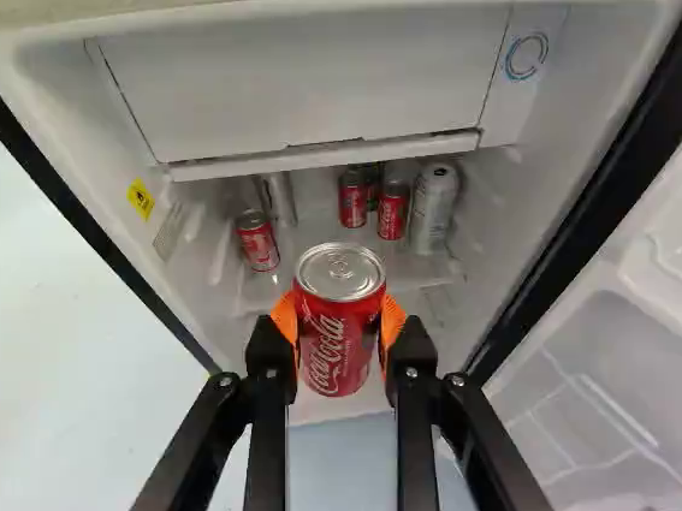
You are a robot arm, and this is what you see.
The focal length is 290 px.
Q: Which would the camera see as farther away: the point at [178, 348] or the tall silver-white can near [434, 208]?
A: the point at [178, 348]
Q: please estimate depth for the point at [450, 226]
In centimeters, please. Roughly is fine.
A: ~51 centimeters
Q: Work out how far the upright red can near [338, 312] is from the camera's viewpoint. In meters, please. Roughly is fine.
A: ~0.12 meters
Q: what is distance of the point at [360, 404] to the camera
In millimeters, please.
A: ~699 millimeters
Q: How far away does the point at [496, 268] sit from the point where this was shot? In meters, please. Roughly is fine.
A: ~0.40 meters
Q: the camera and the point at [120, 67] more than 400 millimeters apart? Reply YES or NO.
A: NO
